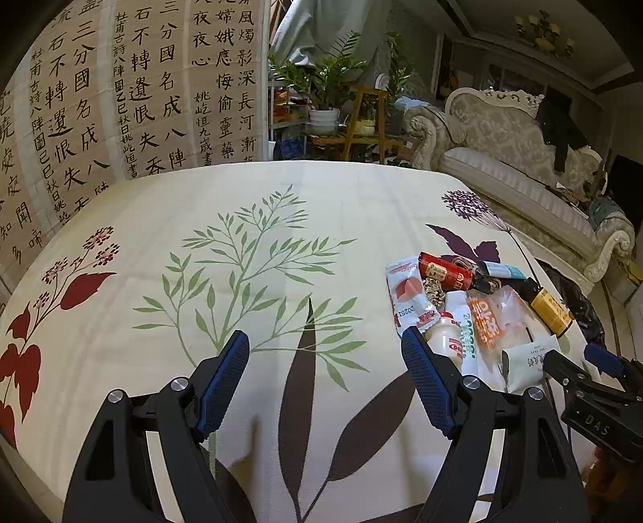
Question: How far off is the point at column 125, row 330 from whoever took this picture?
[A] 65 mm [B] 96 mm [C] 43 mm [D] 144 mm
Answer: [D]

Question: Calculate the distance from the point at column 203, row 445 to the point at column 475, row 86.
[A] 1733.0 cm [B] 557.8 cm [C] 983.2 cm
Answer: [B]

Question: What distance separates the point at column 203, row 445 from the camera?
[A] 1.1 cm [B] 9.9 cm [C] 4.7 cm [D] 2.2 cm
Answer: [B]

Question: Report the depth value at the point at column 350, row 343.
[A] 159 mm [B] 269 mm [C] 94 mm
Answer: [A]

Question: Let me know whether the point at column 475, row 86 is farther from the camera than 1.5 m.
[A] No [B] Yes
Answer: [B]

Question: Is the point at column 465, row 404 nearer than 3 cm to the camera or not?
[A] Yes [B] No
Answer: [B]

